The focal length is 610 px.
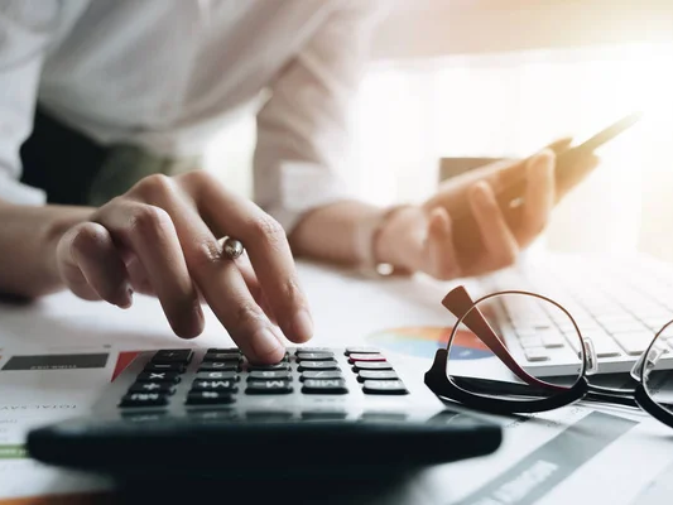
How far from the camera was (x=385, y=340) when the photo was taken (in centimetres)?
36

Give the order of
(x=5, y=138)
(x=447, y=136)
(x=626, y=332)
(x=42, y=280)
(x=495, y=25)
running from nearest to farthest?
(x=626, y=332)
(x=42, y=280)
(x=5, y=138)
(x=495, y=25)
(x=447, y=136)

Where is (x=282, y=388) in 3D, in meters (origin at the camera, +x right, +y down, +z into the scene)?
(-0.02, 0.05, 0.21)

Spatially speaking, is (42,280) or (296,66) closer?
(42,280)

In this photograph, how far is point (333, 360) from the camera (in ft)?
0.84

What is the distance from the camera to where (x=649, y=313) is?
340 mm

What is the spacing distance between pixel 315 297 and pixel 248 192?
0.74 m

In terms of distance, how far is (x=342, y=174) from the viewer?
2.54 ft

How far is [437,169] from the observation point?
767 millimetres

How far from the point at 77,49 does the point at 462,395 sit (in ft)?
1.75

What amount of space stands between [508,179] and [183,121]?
45cm

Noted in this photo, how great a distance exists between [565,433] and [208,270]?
172 mm

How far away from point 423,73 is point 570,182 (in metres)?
0.47

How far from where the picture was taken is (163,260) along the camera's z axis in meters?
0.29

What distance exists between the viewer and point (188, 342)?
0.33m

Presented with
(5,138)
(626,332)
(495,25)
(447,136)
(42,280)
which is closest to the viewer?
(626,332)

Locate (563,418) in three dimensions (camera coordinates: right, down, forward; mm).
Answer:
(89, 65, 238)

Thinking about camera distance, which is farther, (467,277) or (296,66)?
(296,66)

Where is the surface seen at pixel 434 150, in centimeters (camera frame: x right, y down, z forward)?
(15, -15, 92)

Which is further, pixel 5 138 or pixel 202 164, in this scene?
pixel 202 164

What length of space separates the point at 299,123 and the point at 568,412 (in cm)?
58

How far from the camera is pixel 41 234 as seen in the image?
0.41m

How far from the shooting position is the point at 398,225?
0.59m
